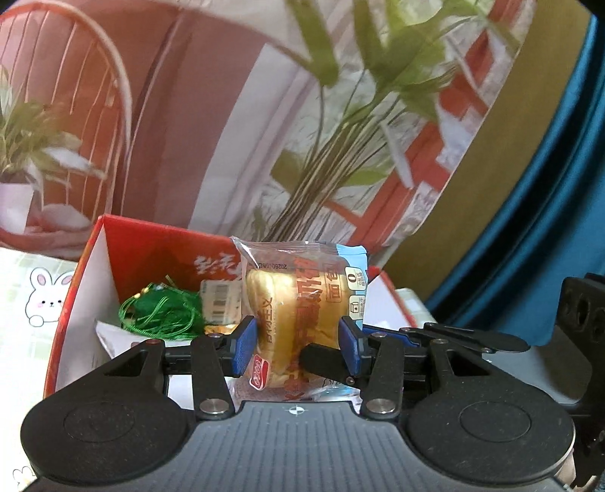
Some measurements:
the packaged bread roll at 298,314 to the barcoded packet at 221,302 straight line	16.4 centimeters
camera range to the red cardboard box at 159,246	22.3 centimeters
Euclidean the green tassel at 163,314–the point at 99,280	6.1 centimeters
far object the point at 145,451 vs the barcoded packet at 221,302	the barcoded packet at 221,302
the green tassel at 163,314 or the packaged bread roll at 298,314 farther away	the green tassel
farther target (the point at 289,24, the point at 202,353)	the point at 289,24
